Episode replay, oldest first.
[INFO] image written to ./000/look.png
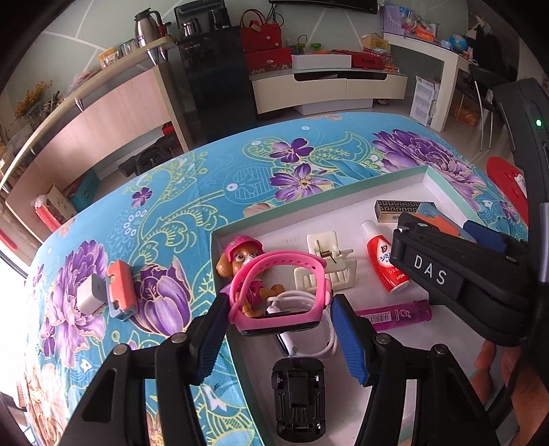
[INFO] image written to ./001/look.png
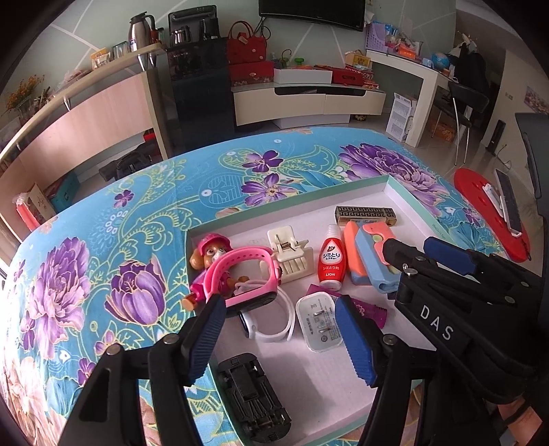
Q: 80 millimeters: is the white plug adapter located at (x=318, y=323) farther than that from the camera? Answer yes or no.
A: Yes.
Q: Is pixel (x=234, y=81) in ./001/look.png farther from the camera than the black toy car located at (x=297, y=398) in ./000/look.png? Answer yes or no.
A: Yes.
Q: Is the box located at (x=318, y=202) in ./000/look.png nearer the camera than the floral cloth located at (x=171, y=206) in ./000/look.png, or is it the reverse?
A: The box.
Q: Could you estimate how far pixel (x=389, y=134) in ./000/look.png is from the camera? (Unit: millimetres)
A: 311 millimeters.
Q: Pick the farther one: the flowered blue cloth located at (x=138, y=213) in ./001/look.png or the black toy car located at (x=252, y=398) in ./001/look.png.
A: The flowered blue cloth.
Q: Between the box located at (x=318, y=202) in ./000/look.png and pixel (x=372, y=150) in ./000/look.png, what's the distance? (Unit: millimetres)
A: 167 millimeters.
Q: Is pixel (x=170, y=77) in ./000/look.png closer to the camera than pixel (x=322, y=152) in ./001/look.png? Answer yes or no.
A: No.
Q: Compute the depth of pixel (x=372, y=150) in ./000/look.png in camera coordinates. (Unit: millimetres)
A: 289 millimeters.
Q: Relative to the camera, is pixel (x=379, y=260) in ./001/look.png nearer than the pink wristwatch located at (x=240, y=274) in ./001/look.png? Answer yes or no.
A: Yes.
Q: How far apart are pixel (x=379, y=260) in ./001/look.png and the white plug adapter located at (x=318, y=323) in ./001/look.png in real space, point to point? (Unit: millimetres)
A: 78 millimeters.
